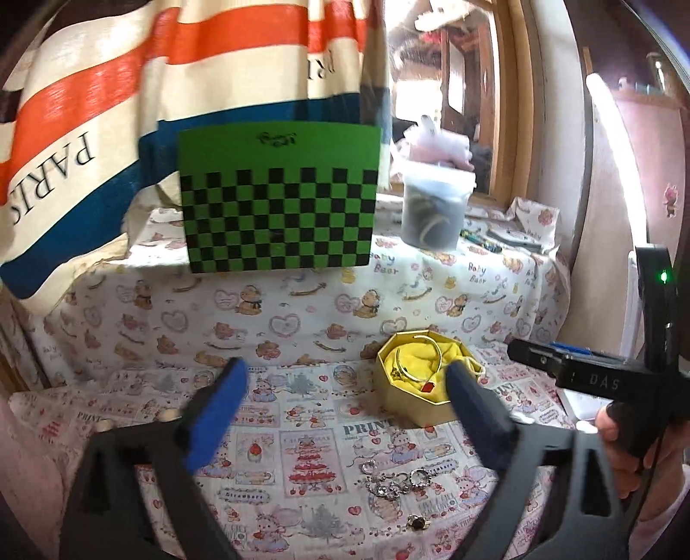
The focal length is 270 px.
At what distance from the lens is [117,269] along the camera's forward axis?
0.718 feet

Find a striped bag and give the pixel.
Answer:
[86,129]

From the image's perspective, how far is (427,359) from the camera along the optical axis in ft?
1.05

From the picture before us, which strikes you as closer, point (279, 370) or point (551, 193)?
point (279, 370)

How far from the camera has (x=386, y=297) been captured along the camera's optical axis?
0.30m

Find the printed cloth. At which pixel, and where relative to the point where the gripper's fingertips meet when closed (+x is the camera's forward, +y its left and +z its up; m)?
(302,435), offset (0.097, 0.040, -0.109)

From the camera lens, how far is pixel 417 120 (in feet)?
1.40

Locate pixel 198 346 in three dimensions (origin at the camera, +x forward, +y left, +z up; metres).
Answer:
(0.278, 0.173, -0.071)

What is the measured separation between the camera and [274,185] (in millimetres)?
199

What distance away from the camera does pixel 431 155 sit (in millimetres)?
431

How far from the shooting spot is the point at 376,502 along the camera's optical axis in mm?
166

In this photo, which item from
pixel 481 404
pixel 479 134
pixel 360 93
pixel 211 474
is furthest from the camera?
pixel 479 134

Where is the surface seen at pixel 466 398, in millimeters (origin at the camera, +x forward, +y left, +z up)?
(80, -44, -39)

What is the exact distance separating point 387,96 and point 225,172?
0.598 ft

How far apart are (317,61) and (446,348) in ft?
1.36

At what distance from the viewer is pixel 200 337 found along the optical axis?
10.75 inches

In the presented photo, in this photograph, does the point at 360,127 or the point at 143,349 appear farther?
the point at 143,349

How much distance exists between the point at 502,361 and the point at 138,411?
0.49 m

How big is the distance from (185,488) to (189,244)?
0.698 ft
